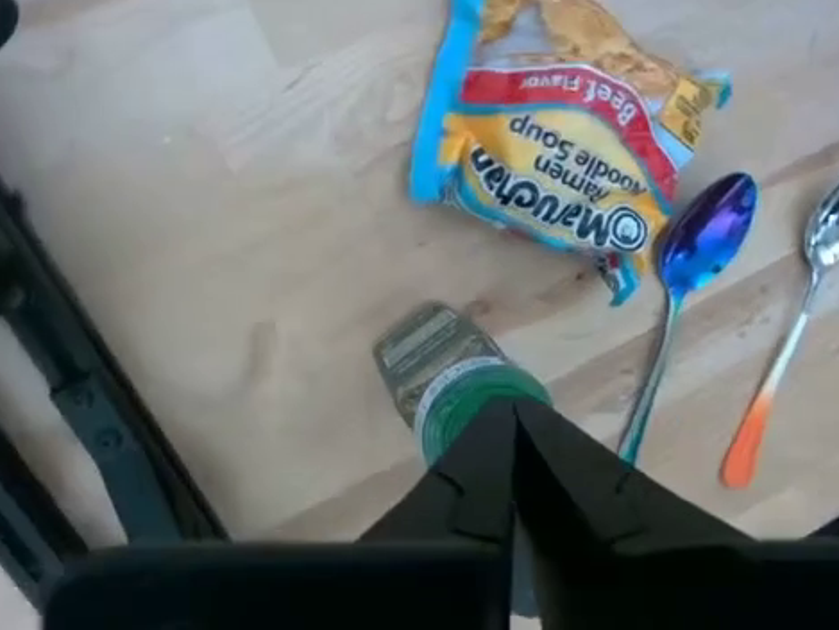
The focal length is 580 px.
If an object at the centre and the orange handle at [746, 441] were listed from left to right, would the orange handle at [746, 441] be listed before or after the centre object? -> after
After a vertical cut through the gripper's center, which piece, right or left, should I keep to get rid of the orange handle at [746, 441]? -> left
